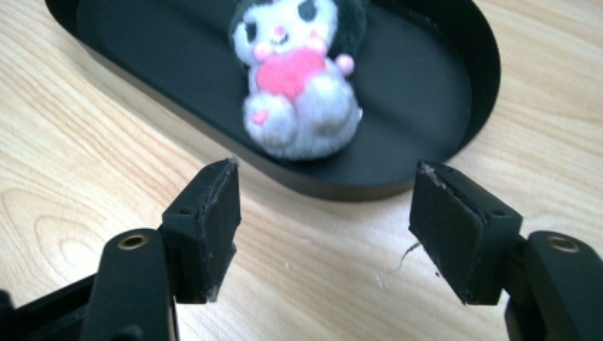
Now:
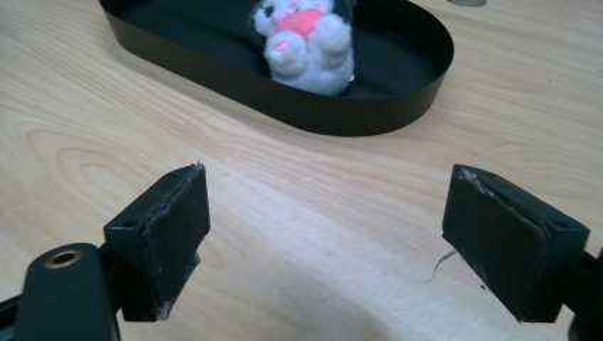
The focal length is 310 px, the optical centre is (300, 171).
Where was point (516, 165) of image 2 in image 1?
hidden
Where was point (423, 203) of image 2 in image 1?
[423, 305]
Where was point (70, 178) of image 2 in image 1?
[50, 258]
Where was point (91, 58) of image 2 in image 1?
[55, 74]
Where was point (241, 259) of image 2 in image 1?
out of view
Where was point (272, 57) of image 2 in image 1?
[251, 133]
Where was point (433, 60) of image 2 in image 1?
[471, 74]
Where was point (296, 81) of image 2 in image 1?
[284, 151]
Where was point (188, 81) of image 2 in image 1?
[165, 111]
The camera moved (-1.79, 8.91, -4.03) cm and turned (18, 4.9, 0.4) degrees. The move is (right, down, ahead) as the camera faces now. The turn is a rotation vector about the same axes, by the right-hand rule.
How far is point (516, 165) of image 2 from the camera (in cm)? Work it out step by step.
In image 1: hidden, so can't triangulate
Depth by eye ≈ 18.4 cm
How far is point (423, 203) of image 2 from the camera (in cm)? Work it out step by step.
In image 1: (423, 305)
Lens distortion: small
Corrected for the turn = (423, 305) rotated by (-18, -4.9, -0.4) degrees = (417, 435)
Disparity in y = 435 − 203 = 232 px
Pixels from centre = 435 − 171 = 264 px
Depth = (focal length × move down − pixels from centre × move ahead) / disparity = (310 × 8.91 − 264 × (-4.03)) / 232 = (2762.1 − (-1063.92)) / 232 = 3826.02 / 232 = 16.5 cm
